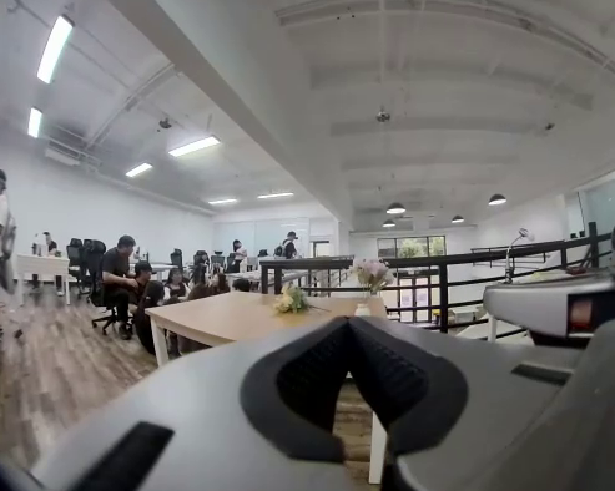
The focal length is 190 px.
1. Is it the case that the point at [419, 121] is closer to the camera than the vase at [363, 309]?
nope
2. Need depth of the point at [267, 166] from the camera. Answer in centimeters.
roughly 496.7 centimeters
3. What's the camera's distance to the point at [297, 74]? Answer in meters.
roughly 1.730 meters
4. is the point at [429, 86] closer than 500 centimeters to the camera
yep
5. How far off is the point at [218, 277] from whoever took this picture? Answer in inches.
roughly 116.7 inches
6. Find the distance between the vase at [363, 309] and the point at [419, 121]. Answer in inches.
roughly 152.7 inches
